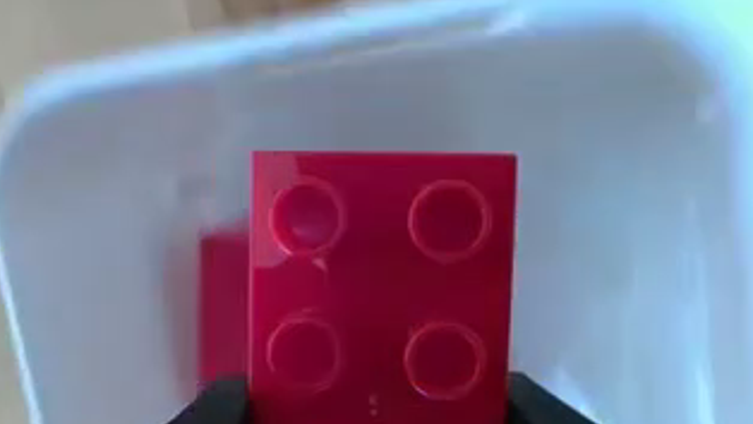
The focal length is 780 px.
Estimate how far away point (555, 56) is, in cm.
18.3
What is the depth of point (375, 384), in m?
0.09
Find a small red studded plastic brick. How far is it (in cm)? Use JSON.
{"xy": [380, 226], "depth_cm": 8.9}
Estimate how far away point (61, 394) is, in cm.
15.9
